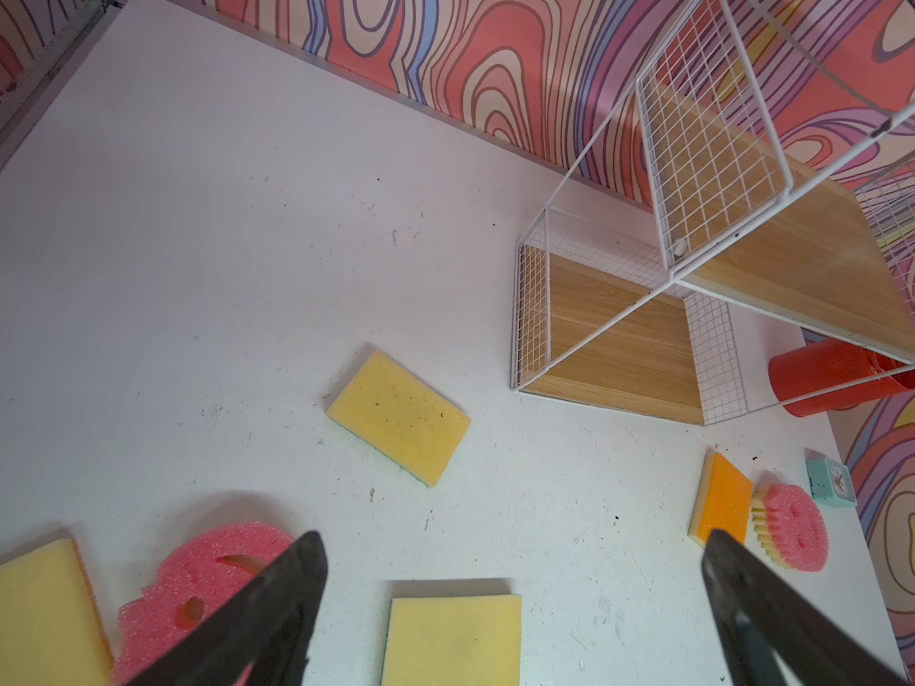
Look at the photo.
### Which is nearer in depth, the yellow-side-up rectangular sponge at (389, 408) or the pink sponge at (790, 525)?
The yellow-side-up rectangular sponge.

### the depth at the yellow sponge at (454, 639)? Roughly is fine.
31 centimetres.

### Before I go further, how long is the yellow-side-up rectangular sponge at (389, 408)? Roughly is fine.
Best guess, 11 centimetres.

